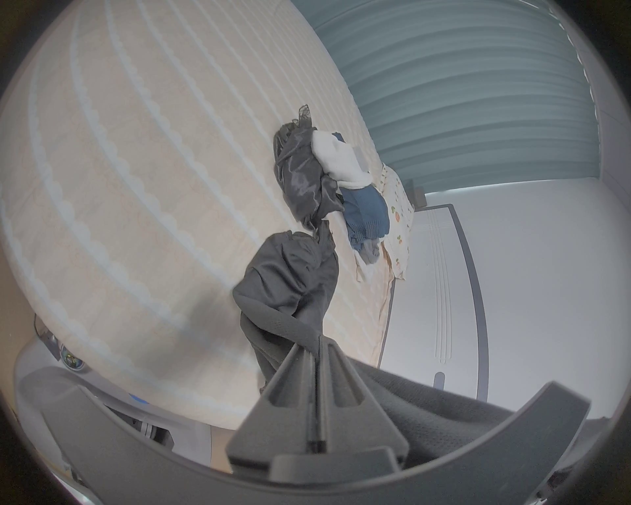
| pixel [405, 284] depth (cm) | 82 |
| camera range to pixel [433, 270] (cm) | 79 |
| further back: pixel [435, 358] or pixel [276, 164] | pixel [435, 358] |
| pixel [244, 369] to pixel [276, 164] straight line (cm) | 34 |
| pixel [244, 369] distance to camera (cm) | 21 |
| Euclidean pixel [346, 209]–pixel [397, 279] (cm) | 59 |
